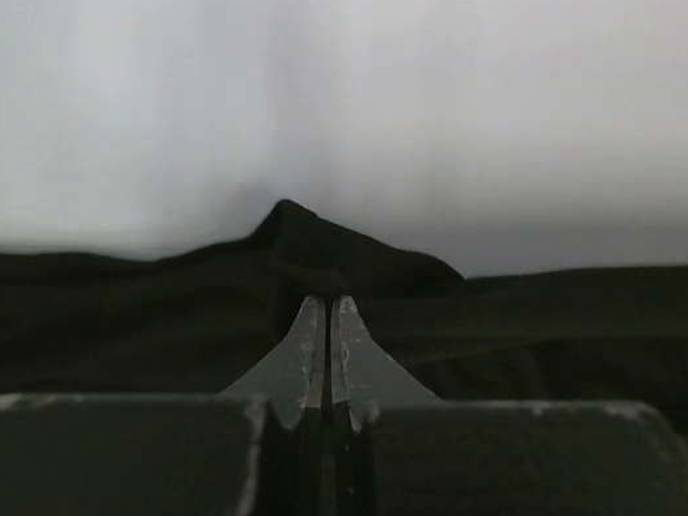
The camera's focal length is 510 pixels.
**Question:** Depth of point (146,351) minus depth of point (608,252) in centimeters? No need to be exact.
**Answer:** That's about -5 cm.

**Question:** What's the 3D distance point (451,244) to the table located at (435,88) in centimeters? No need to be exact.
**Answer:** About 7 cm.

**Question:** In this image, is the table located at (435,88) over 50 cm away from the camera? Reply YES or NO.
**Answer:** NO

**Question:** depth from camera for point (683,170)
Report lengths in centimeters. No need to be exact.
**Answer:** That's 26 cm.

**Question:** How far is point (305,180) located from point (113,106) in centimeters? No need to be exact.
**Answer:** Best guess: 9 cm.

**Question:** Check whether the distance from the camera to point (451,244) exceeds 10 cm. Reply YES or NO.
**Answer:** YES

